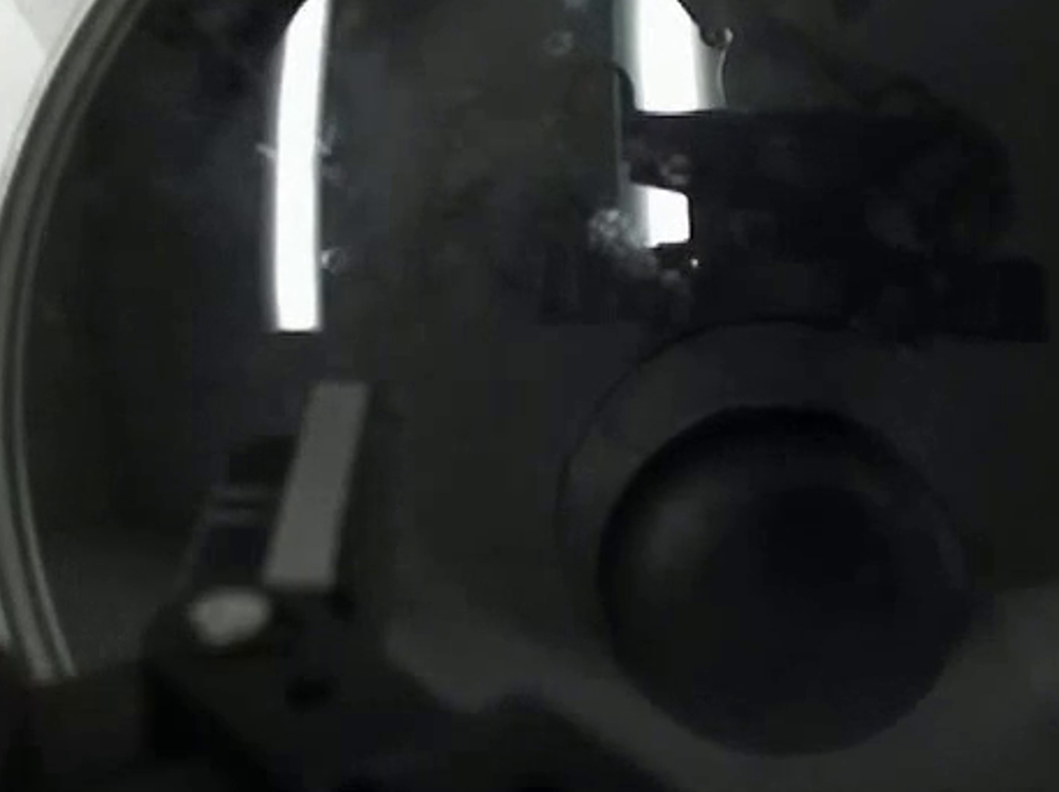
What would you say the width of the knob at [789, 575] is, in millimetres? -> Approximately 41 millimetres.
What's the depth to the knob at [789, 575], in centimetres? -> Approximately 20.8 centimetres.
